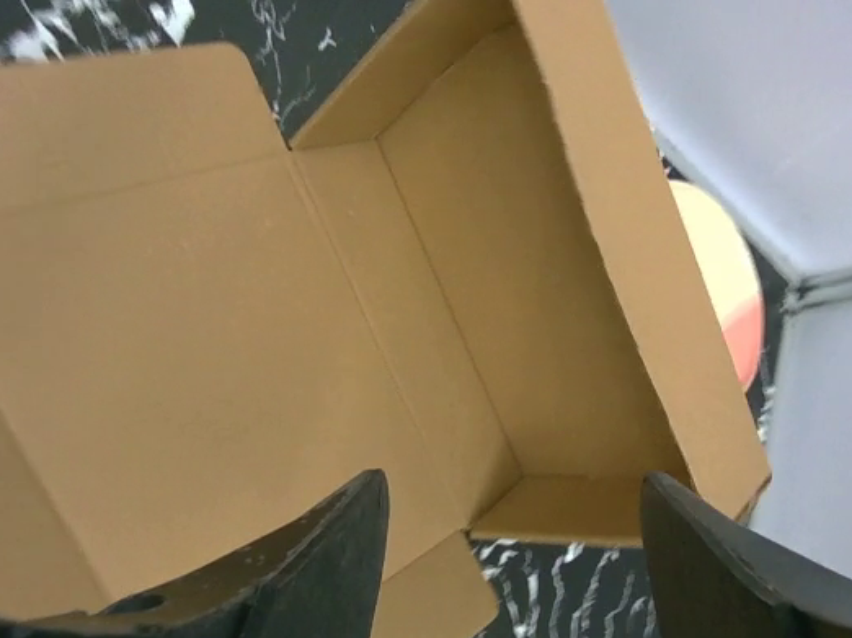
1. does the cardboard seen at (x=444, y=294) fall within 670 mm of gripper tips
yes
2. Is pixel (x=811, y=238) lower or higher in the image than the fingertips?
higher
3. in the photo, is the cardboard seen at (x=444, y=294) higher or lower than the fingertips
higher
